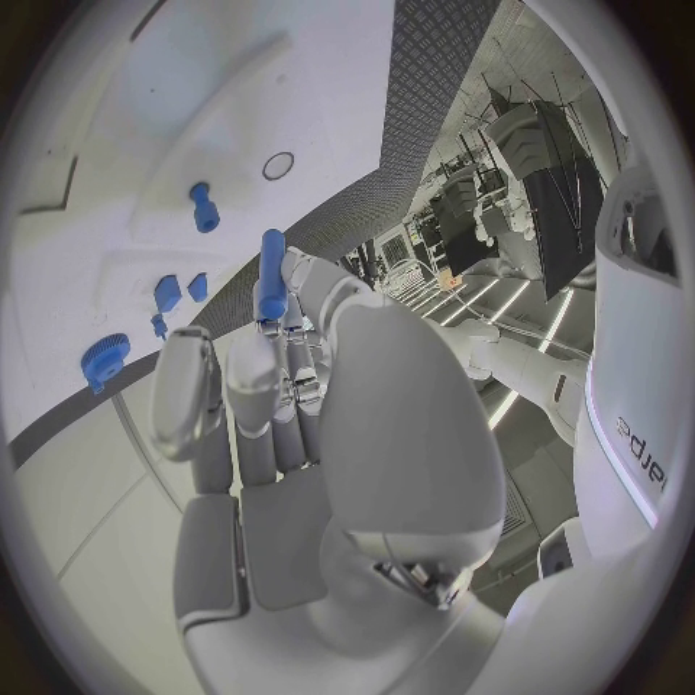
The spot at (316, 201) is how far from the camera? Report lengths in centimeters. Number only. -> 17.7
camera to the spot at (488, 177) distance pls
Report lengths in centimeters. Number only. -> 128.9
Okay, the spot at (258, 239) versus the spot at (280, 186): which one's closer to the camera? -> spot at (280, 186)
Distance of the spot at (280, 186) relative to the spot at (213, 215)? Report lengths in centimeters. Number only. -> 6.3
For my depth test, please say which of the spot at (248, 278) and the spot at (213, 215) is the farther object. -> spot at (248, 278)
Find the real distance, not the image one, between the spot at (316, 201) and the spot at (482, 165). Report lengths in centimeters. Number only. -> 224.5
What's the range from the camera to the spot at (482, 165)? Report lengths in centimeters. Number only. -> 129.7
